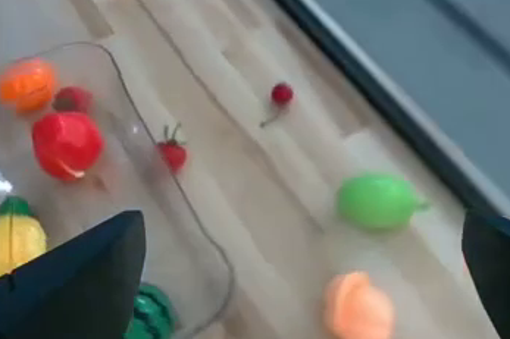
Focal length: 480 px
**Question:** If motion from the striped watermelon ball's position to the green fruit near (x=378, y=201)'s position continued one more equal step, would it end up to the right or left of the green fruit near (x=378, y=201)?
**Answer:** right

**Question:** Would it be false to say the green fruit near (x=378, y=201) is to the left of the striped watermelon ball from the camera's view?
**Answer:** yes

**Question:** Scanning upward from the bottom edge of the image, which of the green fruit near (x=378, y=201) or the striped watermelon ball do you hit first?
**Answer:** the striped watermelon ball

